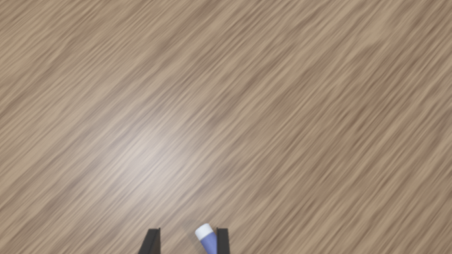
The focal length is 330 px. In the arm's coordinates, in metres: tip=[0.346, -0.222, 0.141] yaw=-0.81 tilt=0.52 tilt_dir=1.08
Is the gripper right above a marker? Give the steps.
Marker: at (210, 248)
Where the gripper would land: (246, 249)
Offset right in the image ≈ -0.032 m
Offset up in the image ≈ 0.001 m
Image right, in the arm's axes = (cos(yaw), sin(yaw)) = (cos(-0.81), sin(-0.81)) = (0.689, -0.724)
Image up, in the arm's axes = (-sin(yaw), cos(yaw)) = (0.724, 0.689)
Move = offset right * image right + offset up * image up = -0.032 * (0.689, -0.724) + 0.001 * (0.724, 0.689) = (-0.021, 0.024) m
New position = tip + move = (0.346, -0.222) + (-0.021, 0.024) = (0.325, -0.198) m
Distance to move = sqrt((-0.021)^2 + 0.024^2) = 0.032 m
Lined up (within 0.02 m)? 0.032 >= 0.02, so no
